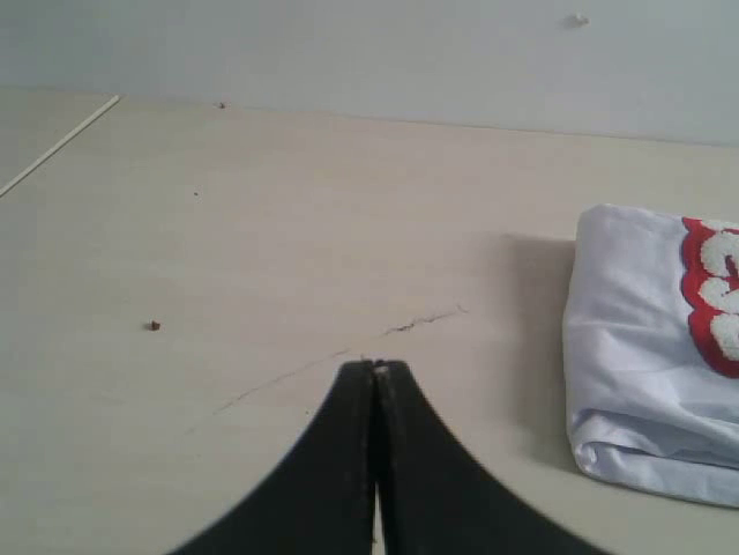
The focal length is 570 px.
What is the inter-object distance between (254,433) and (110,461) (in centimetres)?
7.3

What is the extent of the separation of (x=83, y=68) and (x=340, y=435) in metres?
0.69

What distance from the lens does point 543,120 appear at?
2.079 ft

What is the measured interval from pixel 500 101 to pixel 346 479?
0.60 metres

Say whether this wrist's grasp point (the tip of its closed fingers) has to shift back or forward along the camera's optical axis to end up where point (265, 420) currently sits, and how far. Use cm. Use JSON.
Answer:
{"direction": "forward", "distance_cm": 19.8}

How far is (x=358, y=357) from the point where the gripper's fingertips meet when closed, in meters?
0.24

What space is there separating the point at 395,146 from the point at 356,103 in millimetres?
83

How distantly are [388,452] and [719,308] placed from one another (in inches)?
12.86

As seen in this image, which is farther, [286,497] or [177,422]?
[177,422]

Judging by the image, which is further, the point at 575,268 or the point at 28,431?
the point at 575,268

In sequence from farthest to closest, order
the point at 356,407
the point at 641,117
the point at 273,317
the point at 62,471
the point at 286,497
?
the point at 641,117 > the point at 273,317 > the point at 62,471 > the point at 356,407 > the point at 286,497

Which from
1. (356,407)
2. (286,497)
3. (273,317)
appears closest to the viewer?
(286,497)

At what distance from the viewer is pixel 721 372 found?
31.1 cm

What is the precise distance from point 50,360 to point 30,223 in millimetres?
163

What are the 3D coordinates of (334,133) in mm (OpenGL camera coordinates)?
(-36, 129, -622)

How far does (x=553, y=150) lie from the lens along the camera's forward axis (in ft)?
1.99

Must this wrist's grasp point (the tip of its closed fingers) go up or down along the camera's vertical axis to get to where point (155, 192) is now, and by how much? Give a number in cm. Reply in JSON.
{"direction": "up", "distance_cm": 8.5}

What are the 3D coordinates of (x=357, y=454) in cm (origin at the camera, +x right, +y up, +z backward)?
(-0.1, -2.9, -8.0)

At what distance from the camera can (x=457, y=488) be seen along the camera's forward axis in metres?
0.07

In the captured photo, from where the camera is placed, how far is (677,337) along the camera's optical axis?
0.33 meters

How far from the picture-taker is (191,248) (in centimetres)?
44.2

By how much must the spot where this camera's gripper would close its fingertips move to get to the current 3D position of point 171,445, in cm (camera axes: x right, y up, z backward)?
(-10.5, -7.0, -18.3)

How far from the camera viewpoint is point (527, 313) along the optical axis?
1.294 feet

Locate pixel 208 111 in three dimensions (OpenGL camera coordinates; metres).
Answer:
(-0.182, 0.160, -0.654)

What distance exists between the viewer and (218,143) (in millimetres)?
588

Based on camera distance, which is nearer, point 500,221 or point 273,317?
point 273,317

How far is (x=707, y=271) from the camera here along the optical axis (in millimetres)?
364
